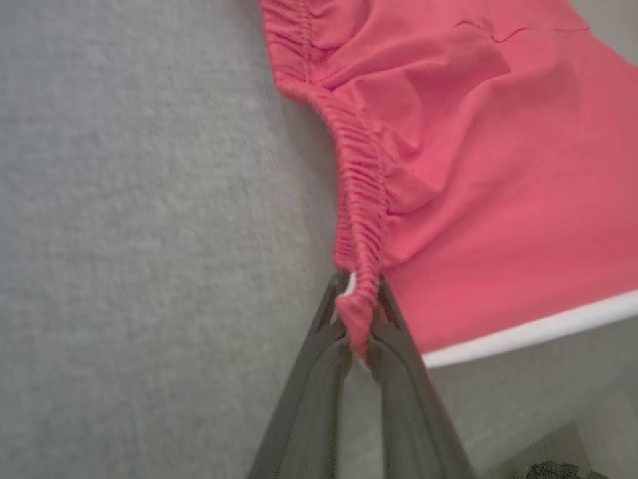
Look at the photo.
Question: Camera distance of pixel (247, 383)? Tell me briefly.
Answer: Roughly 9.7 centimeters from the viewpoint.

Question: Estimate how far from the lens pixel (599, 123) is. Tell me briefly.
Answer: Maybe 18.6 centimeters.

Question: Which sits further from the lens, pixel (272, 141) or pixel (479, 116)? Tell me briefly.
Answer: Pixel (479, 116), I'd say.

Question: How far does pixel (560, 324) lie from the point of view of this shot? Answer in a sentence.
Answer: The camera is 13.0 centimeters from pixel (560, 324).

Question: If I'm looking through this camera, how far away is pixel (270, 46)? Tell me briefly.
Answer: Looks like 12.5 centimeters.

